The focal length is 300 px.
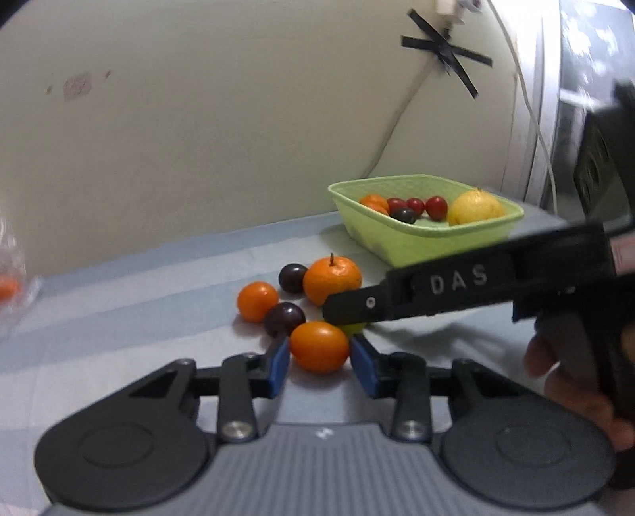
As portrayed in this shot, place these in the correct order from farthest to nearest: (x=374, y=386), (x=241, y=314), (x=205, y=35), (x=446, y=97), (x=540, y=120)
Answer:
(x=540, y=120), (x=446, y=97), (x=205, y=35), (x=241, y=314), (x=374, y=386)

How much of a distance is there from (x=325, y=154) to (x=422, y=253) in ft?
0.691

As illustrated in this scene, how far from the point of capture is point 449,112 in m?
0.409

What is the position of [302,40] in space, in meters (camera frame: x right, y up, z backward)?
(-0.024, 0.272, -0.268)

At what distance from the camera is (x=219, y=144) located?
298 millimetres

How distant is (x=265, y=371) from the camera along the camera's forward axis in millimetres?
100

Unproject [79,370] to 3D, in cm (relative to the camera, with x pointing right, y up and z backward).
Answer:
(-17.2, -7.0, -14.5)

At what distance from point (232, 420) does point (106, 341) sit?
0.593 ft

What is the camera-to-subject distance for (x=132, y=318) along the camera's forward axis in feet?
0.651

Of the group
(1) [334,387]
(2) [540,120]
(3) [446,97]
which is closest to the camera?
(1) [334,387]

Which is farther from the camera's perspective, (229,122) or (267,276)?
(229,122)

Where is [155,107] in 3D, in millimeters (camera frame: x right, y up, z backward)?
(-179, 175, -242)

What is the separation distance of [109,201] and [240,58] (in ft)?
0.711

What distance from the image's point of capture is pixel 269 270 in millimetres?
259

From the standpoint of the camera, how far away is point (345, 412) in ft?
0.458

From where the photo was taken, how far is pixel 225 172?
0.318 metres

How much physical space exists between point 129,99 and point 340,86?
0.829 feet

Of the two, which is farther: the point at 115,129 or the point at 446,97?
the point at 446,97

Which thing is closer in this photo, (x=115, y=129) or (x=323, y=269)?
(x=323, y=269)

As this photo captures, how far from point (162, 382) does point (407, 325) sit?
0.158m

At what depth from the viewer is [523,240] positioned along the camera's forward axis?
7.4 centimetres

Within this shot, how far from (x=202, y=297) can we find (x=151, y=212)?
15.3 centimetres

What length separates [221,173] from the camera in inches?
12.47
